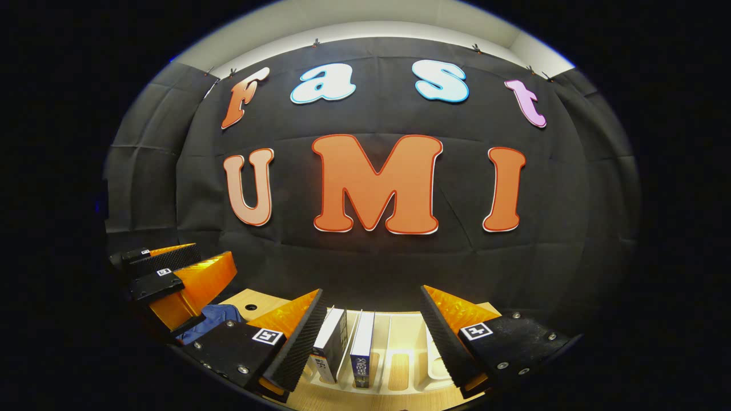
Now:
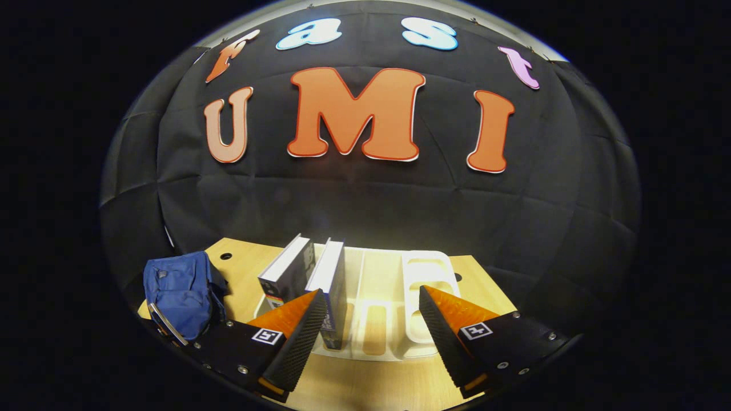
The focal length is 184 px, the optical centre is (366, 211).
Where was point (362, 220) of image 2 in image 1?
[386, 284]
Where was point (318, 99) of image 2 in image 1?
[341, 172]
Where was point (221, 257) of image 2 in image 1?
[246, 307]
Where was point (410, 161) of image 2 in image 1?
[430, 233]
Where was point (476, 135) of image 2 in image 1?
[490, 198]
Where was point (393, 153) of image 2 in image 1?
[414, 227]
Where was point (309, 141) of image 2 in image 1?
[335, 217]
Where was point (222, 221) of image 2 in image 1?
[247, 276]
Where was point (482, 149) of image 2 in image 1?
[497, 211]
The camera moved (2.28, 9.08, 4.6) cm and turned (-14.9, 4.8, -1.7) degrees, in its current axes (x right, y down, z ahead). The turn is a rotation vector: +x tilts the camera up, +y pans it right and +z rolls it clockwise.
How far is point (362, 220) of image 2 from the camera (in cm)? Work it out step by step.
Match in image 1: (386, 284)
Lens distortion: too large to triangulate
Depth: about 56.6 cm
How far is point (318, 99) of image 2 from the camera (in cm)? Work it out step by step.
Match in image 1: (341, 172)
Lens distortion: too large to triangulate
Depth: about 38.0 cm
